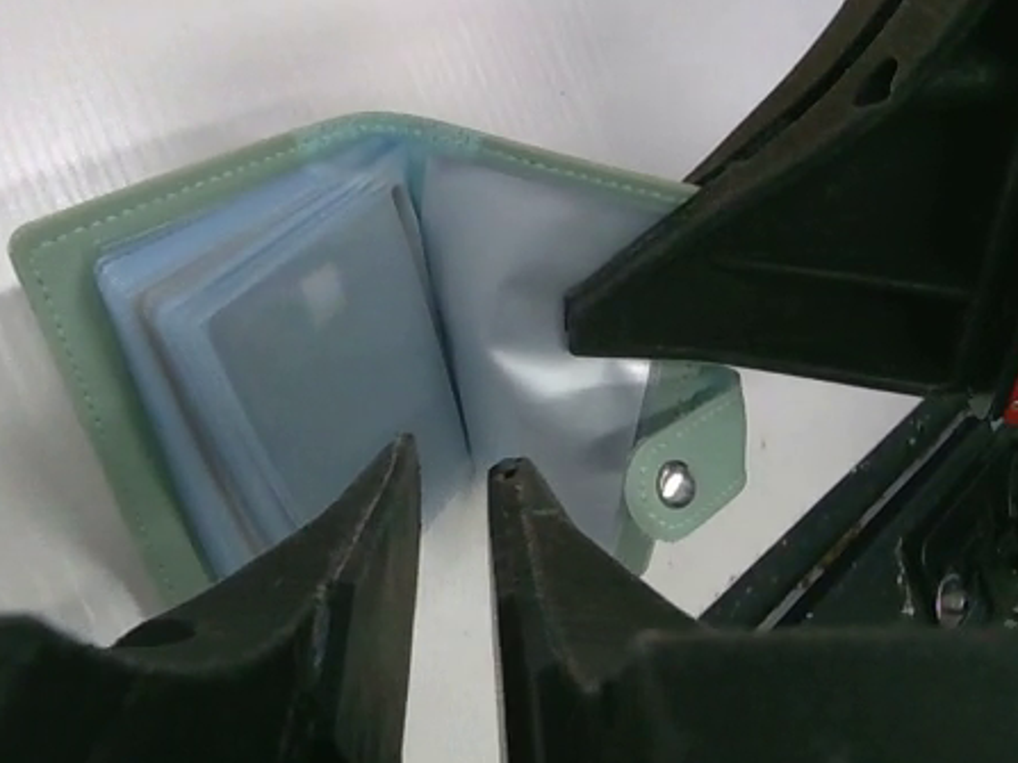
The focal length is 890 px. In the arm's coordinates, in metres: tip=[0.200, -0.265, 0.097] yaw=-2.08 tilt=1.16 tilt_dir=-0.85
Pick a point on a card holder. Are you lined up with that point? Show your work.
Card holder: at (274, 308)
Spot straight below the gripper: (253, 489)
Error right in the picture: about -0.016 m (measured parallel to the ground, though from here the point appears right of the landing spot)
Error up in the picture: about 0.035 m
Picture right, in the arm's axes = (cos(yaw), sin(yaw)) = (cos(-2.08), sin(-2.08)) = (-0.487, -0.873)
Picture up, in the arm's axes = (-sin(yaw), cos(yaw)) = (0.873, -0.487)
Move = error right * picture right + error up * picture up = -0.016 * (-0.487, -0.873) + 0.035 * (0.873, -0.487) = (0.038, -0.003) m
New position = tip + move = (0.200, -0.265) + (0.038, -0.003) = (0.238, -0.268) m
Distance to move = sqrt(0.038^2 + (-0.003)^2) = 0.038 m
Lined up (within 0.02 m)? 0.038 >= 0.02, so no
